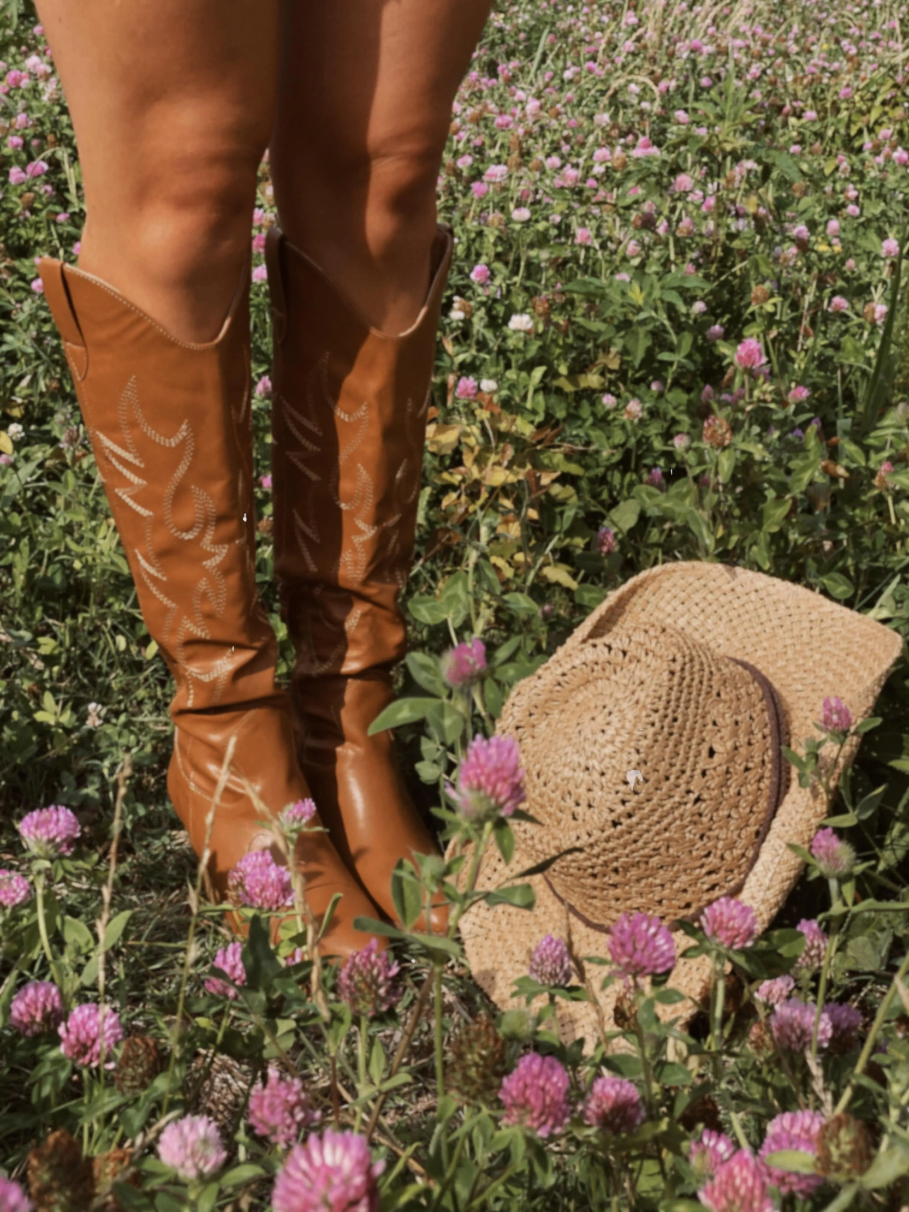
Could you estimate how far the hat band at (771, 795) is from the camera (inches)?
47.4 inches
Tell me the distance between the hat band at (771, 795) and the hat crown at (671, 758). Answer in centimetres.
7.3 centimetres
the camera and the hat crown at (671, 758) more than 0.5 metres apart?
yes
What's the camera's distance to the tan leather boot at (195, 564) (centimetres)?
125.3 centimetres
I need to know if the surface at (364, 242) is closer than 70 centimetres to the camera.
no
